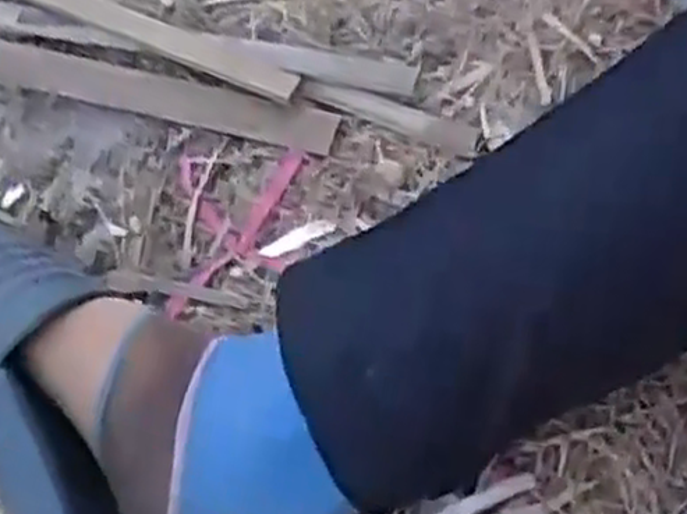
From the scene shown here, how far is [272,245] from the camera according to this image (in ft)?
1.808

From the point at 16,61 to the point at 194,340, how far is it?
9.86 inches

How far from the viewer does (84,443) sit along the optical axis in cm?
45.8

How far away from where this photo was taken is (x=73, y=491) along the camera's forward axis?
43.6 centimetres

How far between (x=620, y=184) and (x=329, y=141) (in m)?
0.185

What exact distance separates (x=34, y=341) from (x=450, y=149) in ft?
0.751

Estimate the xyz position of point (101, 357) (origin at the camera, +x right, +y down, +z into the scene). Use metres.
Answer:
(-0.106, 0.044, 0.468)

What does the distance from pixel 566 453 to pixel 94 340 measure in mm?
217

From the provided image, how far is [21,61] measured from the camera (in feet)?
2.063

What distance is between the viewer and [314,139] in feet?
1.893

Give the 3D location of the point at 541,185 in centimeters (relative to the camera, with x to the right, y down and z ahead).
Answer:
(8.2, -2.9, 44.0)

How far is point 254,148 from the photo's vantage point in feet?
1.906

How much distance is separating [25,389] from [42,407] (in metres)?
0.010

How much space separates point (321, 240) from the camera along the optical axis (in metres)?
0.547

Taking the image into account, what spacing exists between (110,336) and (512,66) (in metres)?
0.260

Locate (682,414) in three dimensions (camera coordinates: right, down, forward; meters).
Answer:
(0.154, 0.072, 0.474)

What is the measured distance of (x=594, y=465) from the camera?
471mm

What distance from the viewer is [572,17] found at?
582 mm
